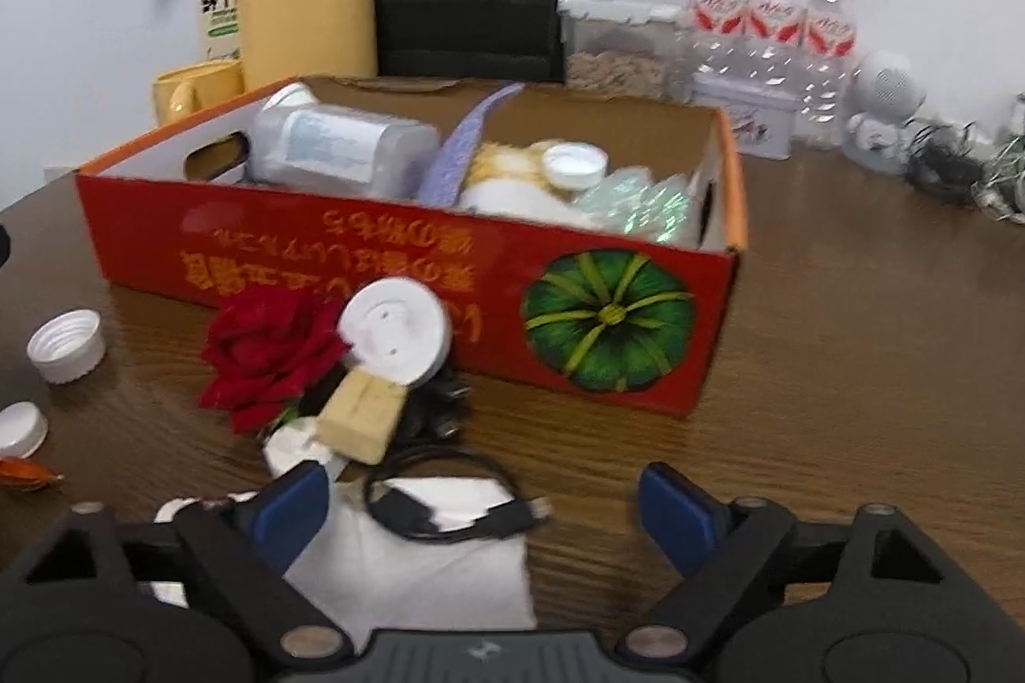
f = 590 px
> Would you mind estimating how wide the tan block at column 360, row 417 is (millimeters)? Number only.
23
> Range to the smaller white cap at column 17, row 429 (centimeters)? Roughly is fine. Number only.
18
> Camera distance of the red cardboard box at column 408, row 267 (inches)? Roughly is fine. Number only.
8
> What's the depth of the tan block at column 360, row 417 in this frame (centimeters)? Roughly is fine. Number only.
17
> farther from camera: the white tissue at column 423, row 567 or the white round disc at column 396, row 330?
white round disc
